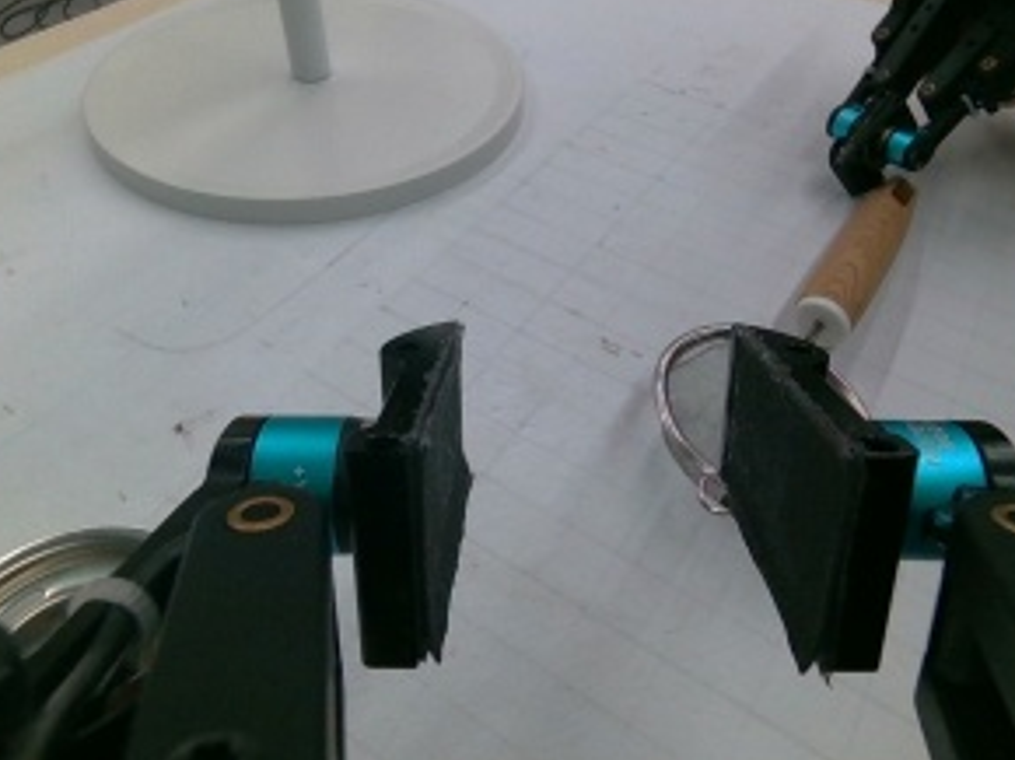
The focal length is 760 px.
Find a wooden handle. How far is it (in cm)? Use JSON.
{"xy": [838, 292], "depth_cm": 26.5}
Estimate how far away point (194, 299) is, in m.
0.281
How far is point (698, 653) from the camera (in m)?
0.200
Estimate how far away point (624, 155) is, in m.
0.358
